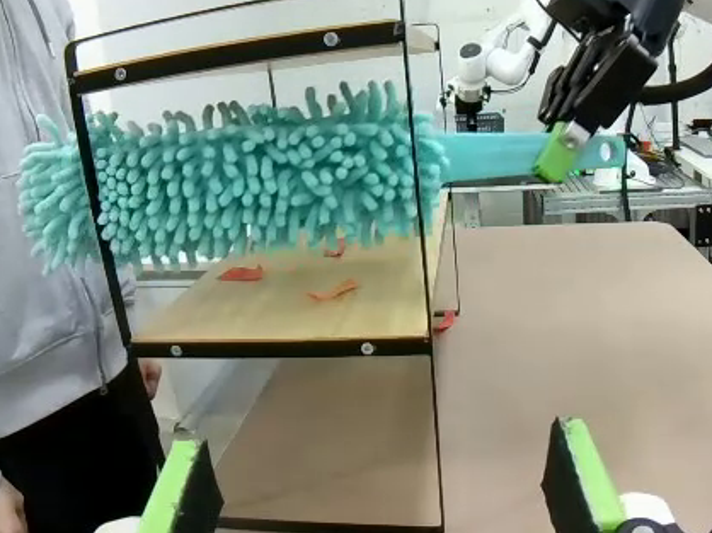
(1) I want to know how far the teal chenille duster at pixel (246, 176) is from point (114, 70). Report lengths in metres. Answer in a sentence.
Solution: The real-world distance between the teal chenille duster at pixel (246, 176) and point (114, 70) is approximately 0.102m.
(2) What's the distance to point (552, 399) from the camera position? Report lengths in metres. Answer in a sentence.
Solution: The distance between the lens and point (552, 399) is 0.565m.
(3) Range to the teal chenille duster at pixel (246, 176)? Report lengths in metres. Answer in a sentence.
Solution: The distance between the lens and the teal chenille duster at pixel (246, 176) is 0.369m.
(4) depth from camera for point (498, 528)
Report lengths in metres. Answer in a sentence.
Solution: The distance from the camera to point (498, 528) is 0.412m.
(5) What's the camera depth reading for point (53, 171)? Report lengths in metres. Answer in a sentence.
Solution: The camera is separated from point (53, 171) by 0.374m.
